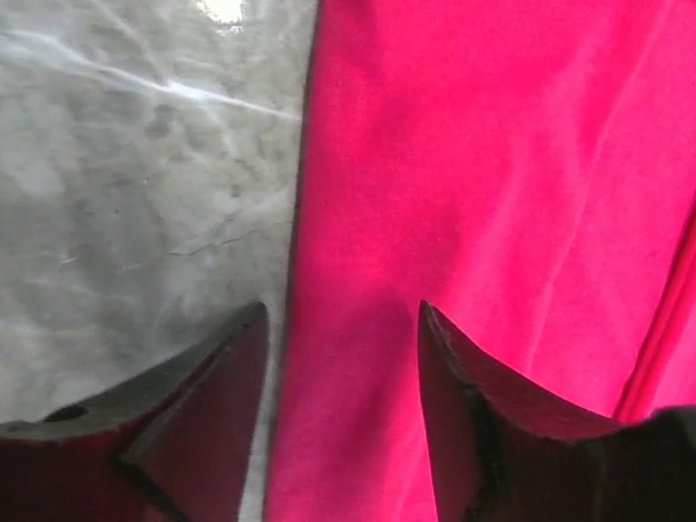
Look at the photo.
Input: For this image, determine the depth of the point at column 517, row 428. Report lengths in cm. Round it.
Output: 6 cm.
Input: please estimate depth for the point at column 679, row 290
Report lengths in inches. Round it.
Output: 8 in.
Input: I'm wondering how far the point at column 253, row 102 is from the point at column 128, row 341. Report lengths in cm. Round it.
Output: 7 cm.
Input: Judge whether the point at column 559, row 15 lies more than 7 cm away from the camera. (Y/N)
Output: Y.
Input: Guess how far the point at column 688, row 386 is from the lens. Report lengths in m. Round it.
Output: 0.24 m.
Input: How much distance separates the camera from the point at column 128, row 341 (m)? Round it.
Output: 0.14 m.
